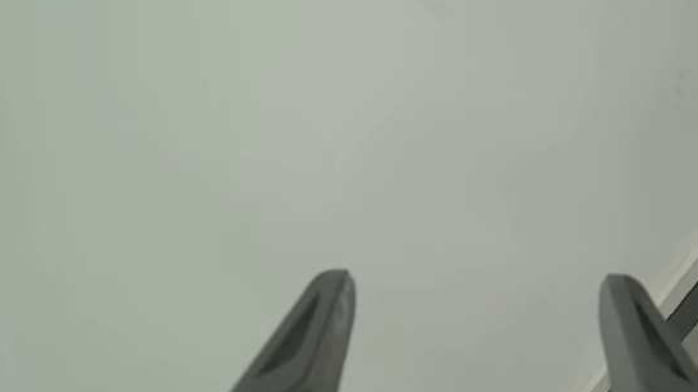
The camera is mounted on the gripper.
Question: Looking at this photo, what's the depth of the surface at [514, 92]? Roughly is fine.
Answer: around 25 inches

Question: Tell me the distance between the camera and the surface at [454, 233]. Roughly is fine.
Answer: around 28 inches

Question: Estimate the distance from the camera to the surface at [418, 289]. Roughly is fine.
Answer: around 29 inches

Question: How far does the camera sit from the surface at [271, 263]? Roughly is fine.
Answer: around 29 inches

